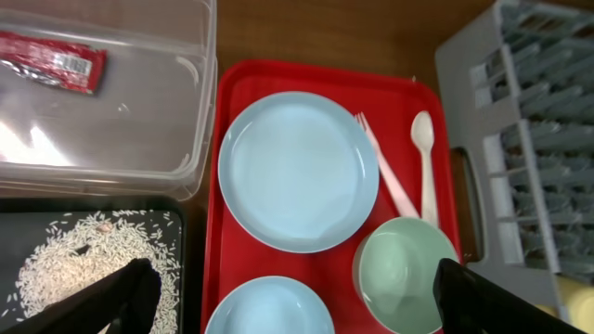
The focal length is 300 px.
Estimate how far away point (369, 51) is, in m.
0.427
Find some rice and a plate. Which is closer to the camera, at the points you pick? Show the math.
Rice: pixel (58, 272), depth ~ 27.8 cm
Plate: pixel (300, 176), depth ~ 35.5 cm
Compare the depths: 27.8 < 35.5
Closer to the camera: rice
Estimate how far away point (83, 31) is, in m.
0.323
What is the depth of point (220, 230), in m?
0.319
